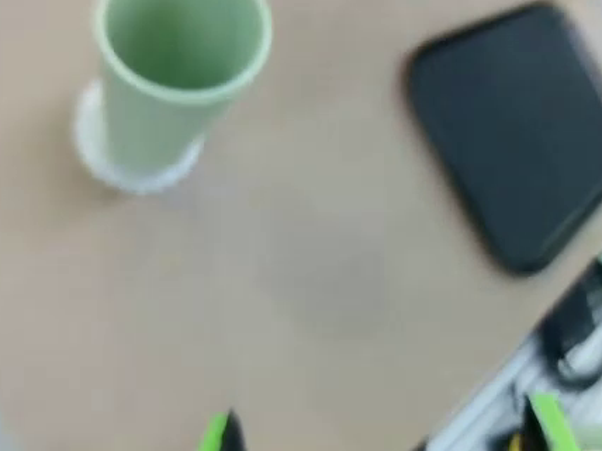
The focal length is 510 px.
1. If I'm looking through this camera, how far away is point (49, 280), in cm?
33.4 centimetres.
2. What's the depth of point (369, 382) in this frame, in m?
0.412 metres.
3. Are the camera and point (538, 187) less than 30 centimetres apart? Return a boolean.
False
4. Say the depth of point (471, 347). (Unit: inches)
18.0 inches.
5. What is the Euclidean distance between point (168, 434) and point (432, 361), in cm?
23.7 centimetres.
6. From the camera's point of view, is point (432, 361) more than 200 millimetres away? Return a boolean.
True
